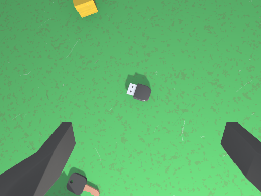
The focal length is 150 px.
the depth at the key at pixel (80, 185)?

That's 18 centimeters.

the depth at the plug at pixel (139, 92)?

That's 19 centimeters.

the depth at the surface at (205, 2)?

That's 21 centimeters.

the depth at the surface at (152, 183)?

That's 18 centimeters.

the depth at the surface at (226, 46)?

That's 19 centimeters.

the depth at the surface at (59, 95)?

That's 21 centimeters.

